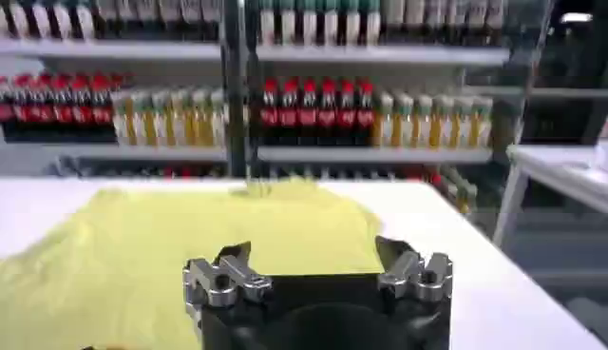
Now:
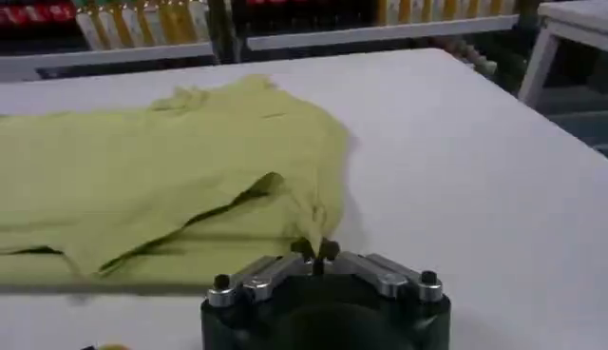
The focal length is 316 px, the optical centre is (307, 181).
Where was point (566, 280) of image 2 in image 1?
out of view
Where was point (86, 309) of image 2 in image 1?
out of view
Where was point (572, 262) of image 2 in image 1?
out of view
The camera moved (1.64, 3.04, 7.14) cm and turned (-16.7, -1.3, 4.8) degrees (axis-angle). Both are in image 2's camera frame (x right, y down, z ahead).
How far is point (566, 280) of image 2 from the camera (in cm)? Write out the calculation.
Same point in image 1: out of view, so can't triangulate
Depth by eye ≈ 20.0 cm
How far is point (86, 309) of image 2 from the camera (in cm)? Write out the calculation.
Same point in image 1: out of view, so can't triangulate
Depth by eye ≈ 20.2 cm
